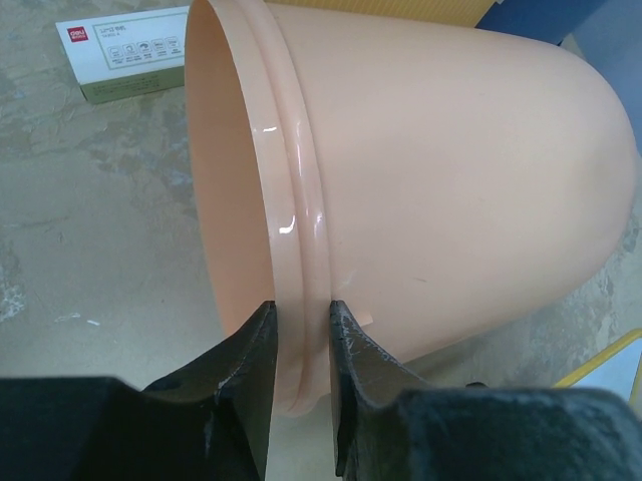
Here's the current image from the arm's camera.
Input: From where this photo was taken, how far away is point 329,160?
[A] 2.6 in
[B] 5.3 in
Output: B
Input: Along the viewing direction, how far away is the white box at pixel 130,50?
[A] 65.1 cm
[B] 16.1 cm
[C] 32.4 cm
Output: C
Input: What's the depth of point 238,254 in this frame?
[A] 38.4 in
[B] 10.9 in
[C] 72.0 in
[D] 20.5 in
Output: B
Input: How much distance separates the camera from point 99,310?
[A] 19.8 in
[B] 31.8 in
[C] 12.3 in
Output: C
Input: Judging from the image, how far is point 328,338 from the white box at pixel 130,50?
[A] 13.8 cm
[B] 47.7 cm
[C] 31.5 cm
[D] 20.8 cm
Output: C
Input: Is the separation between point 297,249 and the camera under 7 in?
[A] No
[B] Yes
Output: B
